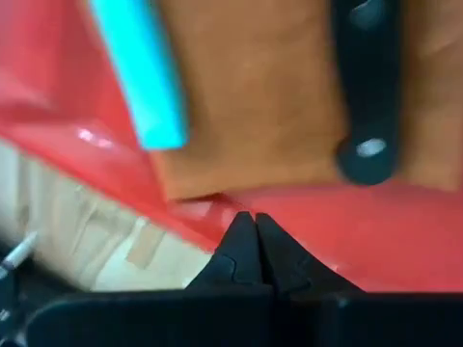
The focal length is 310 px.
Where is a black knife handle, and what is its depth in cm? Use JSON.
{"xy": [367, 22], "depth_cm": 7.8}
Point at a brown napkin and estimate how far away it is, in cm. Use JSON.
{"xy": [253, 46], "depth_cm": 9.6}
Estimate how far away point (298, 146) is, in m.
0.111
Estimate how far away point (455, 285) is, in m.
0.141
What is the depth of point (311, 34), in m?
0.089
